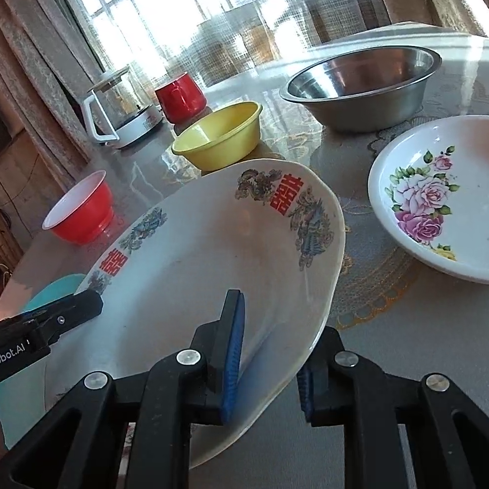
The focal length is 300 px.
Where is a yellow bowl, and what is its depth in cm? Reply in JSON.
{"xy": [224, 136], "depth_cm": 30.0}
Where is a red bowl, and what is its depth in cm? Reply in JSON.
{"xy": [81, 215], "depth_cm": 31.4}
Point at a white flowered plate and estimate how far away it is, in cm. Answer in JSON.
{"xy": [260, 228], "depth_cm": 16.3}
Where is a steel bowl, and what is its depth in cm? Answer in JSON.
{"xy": [392, 74], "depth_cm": 29.6}
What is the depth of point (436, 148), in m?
0.200
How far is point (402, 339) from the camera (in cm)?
12.7
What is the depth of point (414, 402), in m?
0.060
